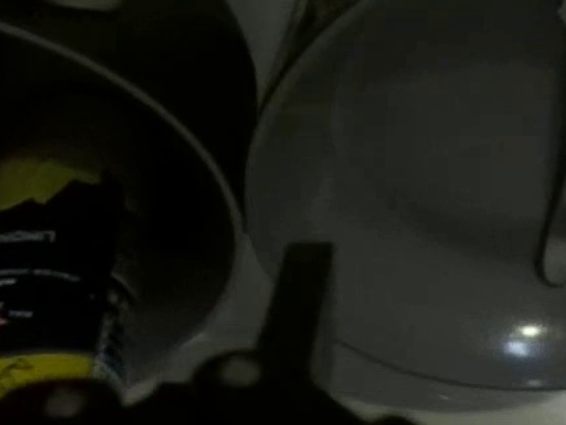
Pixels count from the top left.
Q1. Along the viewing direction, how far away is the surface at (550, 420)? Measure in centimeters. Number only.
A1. 47.3

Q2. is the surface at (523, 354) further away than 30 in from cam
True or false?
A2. false

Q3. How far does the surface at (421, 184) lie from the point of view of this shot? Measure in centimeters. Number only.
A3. 34.9

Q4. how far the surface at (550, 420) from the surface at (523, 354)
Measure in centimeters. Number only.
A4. 11.3

